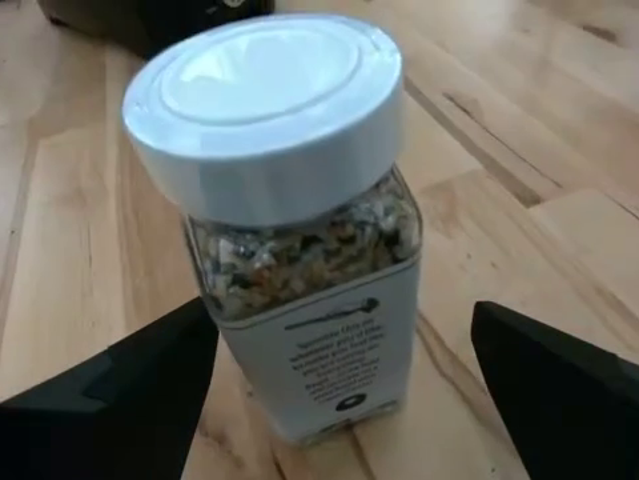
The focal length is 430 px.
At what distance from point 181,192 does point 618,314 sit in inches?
6.00

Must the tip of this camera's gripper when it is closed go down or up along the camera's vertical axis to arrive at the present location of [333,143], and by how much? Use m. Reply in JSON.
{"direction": "up", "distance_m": 0.032}

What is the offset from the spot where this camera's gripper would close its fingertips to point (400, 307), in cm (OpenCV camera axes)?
(0.9, -0.5, -2.0)

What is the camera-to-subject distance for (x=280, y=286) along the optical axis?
73mm

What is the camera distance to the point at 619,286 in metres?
0.15

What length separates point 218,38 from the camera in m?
0.08

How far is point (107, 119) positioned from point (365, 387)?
0.26 metres

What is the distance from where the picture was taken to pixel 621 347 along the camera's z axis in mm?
140

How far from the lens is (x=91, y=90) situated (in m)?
0.31

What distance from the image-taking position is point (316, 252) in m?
0.07

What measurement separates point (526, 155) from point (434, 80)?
0.271 ft

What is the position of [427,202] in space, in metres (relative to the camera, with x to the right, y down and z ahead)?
(0.048, -0.017, 0.194)

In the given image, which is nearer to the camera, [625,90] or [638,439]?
[638,439]

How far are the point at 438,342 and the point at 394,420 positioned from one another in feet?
0.10

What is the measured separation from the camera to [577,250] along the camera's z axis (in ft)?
0.55

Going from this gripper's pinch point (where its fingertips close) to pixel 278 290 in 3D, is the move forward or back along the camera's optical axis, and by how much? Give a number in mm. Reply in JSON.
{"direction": "back", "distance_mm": 36}

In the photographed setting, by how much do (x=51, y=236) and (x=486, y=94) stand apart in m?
0.24

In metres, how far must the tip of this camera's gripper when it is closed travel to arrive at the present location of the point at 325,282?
0.04

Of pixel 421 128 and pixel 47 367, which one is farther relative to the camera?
pixel 421 128

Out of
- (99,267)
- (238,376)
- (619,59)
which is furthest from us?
(619,59)

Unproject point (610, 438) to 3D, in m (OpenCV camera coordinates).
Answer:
(0.044, 0.030, 0.066)

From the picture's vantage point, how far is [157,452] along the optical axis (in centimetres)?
7.2

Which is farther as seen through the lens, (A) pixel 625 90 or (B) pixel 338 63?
(A) pixel 625 90

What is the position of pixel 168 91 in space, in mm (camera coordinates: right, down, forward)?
(-23, -23, 66)

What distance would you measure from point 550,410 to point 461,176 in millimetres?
139

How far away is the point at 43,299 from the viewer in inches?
7.16

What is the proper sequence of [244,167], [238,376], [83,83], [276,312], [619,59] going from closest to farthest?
1. [244,167]
2. [276,312]
3. [238,376]
4. [619,59]
5. [83,83]
